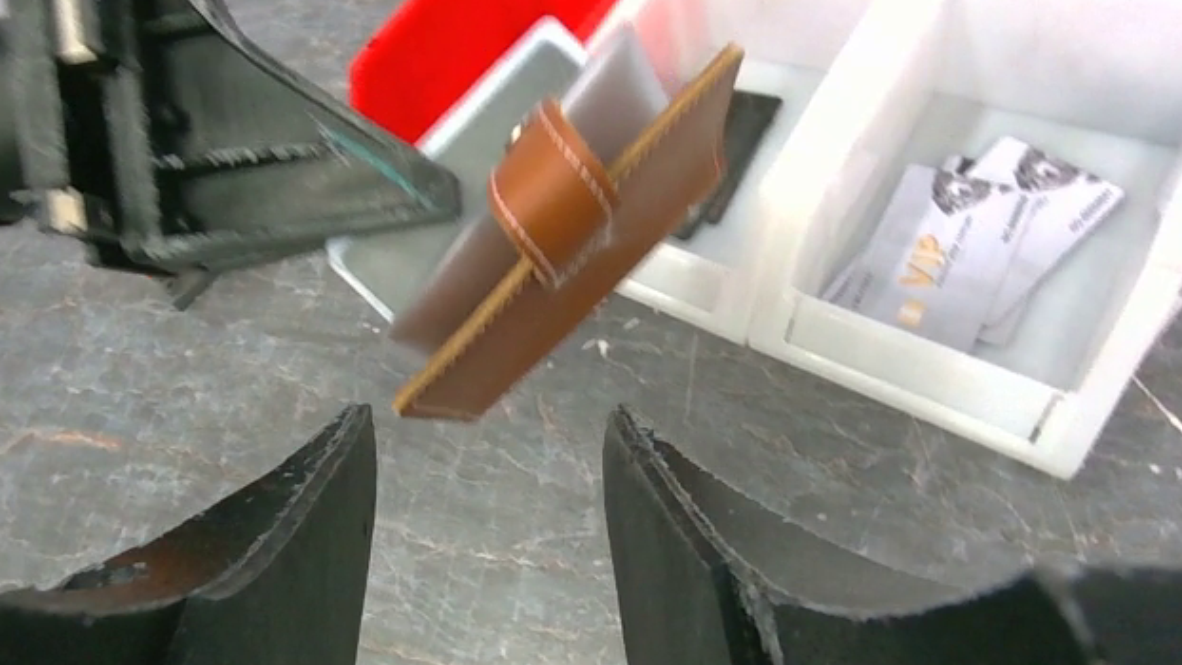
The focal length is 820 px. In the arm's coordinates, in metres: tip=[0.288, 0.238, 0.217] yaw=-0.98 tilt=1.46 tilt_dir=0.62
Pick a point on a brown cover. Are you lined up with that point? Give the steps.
Brown cover: pixel (544, 257)
Where the gripper would land if lowered vertically: (662, 647)
Gap right in the picture ≈ 0.011 m (measured in the arm's xy plane; from this camera angle, the point appears left of the landing spot)
Gap up in the picture ≈ 0.037 m
Picture right, in the arm's axes = (cos(yaw), sin(yaw)) = (cos(-0.98), sin(-0.98)) = (0.557, -0.830)
Picture up, in the arm's axes = (-sin(yaw), cos(yaw)) = (0.830, 0.557)
Move = gap right × picture right + gap up × picture up = 0.011 × (0.557, -0.830) + 0.037 × (0.830, 0.557) = (0.037, 0.011) m
Target = tip + move = (0.288, 0.238) + (0.037, 0.011) = (0.325, 0.249) m
Length of the move = √(0.037² + 0.011²) = 0.039 m
Lined up (within 0.02 m)? 0.039 ≥ 0.02, so no
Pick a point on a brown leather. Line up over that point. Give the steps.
Brown leather: pixel (553, 196)
Where the gripper would land if lowered vertically: (662, 647)
Gap right in the picture ≈ 0.016 m (measured in the arm's xy plane; from this camera angle, the point appears left of the landing spot)
Gap up in the picture ≈ 0.045 m
Picture right, in the arm's axes = (cos(yaw), sin(yaw)) = (cos(-0.98), sin(-0.98)) = (0.557, -0.830)
Picture up, in the arm's axes = (-sin(yaw), cos(yaw)) = (0.830, 0.557)
Move = gap right × picture right + gap up × picture up = 0.016 × (0.557, -0.830) + 0.045 × (0.830, 0.557) = (0.046, 0.012) m
Target = tip + move = (0.288, 0.238) + (0.046, 0.012) = (0.334, 0.250) m
Length of the move = √(0.046² + 0.012²) = 0.048 m
Already lined up (within 0.02 m)? 0.048 ≥ 0.02, so no
